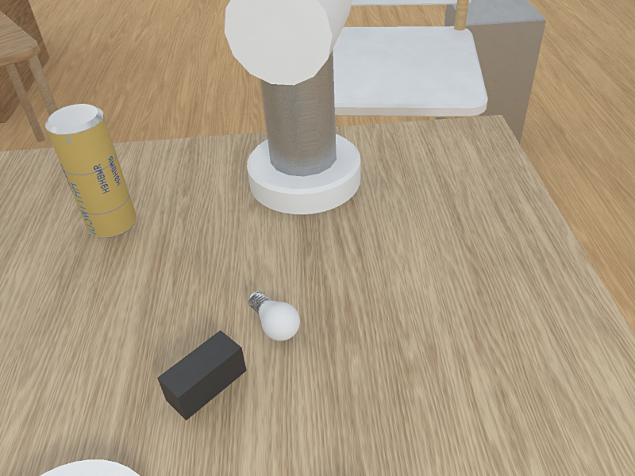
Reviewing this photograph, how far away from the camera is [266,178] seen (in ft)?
2.054

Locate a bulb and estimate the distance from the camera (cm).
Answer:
(275, 316), 48.3 cm

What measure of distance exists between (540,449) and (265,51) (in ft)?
1.297

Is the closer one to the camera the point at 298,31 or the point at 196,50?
the point at 298,31

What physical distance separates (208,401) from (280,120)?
283 mm

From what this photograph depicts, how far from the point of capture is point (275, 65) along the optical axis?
0.529m

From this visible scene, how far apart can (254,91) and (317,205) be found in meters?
1.741

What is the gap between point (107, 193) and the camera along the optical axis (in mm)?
582

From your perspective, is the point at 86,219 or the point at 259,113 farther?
the point at 259,113

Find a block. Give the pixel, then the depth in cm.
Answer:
(202, 374), 44.3 cm

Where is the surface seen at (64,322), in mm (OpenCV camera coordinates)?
(-231, 77, 531)

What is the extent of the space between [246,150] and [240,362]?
341 mm

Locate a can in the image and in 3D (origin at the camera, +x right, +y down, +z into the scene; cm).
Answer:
(92, 169), at (-21.7, -6.6, 55.9)

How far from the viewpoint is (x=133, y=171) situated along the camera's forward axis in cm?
71.2

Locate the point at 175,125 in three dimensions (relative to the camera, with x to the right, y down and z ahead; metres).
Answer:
(-0.513, -0.404, 2.091)

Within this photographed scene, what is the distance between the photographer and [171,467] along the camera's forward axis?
421mm

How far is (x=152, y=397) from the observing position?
0.466m

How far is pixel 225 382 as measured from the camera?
0.465 m

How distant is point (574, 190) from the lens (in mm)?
1698

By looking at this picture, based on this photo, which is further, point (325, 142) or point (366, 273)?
point (325, 142)
